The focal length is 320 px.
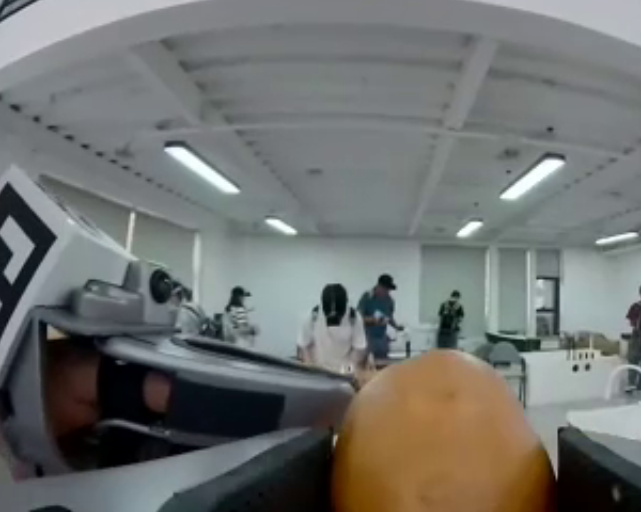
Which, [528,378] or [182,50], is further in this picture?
[528,378]

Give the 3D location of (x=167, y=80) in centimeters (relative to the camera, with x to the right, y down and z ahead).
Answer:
(-101.8, -109.1, 198.2)

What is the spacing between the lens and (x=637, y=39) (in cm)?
84.9

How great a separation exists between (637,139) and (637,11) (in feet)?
5.114

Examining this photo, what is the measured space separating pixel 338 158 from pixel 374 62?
61.21 inches

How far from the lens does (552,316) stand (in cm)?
406.8

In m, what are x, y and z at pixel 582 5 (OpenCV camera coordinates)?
(1.042, -1.179, 0.917)

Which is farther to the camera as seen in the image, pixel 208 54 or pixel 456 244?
pixel 456 244

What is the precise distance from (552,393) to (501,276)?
1.965 m

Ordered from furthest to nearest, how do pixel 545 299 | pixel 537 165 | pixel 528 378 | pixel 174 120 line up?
pixel 545 299, pixel 528 378, pixel 174 120, pixel 537 165

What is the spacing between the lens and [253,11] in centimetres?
129.2

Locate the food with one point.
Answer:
[443, 483]

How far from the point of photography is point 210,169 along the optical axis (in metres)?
2.992

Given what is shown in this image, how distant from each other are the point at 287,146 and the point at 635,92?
9.752 ft

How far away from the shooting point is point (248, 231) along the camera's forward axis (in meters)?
5.690

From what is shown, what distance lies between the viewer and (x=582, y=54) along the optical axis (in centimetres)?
105.2

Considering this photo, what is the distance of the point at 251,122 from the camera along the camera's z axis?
283.9 centimetres

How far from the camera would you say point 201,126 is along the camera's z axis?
2.522 meters
